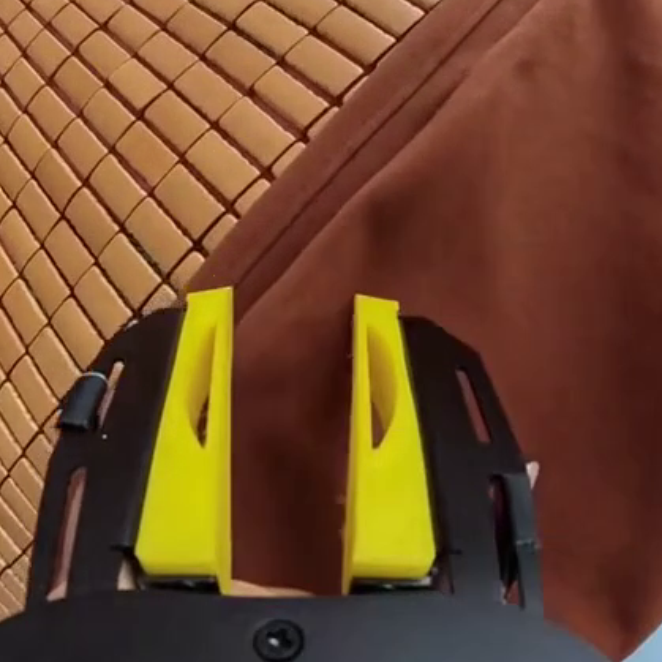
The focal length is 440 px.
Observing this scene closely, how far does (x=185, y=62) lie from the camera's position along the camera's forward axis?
0.224 m

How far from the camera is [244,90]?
220 mm

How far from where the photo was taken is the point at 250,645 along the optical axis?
0.159 ft

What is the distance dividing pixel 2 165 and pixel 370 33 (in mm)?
260

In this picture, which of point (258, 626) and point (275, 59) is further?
point (275, 59)

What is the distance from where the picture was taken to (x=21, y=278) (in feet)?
0.803

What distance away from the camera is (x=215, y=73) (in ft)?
0.728

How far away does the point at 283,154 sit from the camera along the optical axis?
0.216 meters

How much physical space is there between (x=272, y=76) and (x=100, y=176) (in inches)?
4.64

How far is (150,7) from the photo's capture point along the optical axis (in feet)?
0.747

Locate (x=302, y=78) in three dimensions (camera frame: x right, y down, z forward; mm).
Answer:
(-14, -136, 215)

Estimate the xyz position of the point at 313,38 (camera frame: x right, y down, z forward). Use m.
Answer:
(-0.007, -0.161, 0.213)

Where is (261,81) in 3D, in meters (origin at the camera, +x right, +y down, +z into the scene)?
(-0.037, -0.137, 0.218)

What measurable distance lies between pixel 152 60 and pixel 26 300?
173 millimetres

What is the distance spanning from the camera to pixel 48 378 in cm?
24.0

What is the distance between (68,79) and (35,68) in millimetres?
39

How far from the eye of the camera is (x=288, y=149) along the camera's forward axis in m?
0.215

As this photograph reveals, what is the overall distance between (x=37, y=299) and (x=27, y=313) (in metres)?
0.012

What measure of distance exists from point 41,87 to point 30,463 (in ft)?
0.845

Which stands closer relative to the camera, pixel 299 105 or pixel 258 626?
pixel 258 626

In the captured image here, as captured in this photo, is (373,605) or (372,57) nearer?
(373,605)
